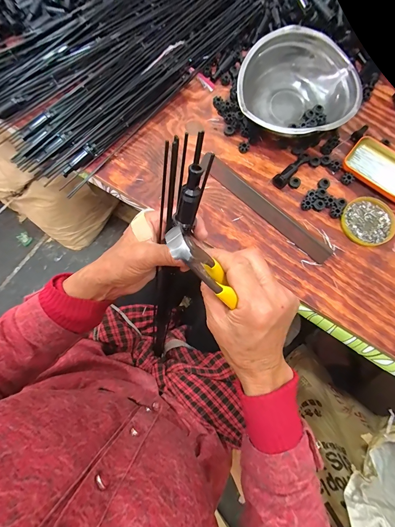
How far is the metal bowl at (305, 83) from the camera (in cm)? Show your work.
Edge pixels: (236, 85), (361, 85)
Real size ≈ 21.5 cm
Size in pixels = 361 - 236 = 125 px
Focal length ≈ 270 px
Depth = focal length * real size / size in pixels = 270 * 21.5 / 125 = 46.4 cm
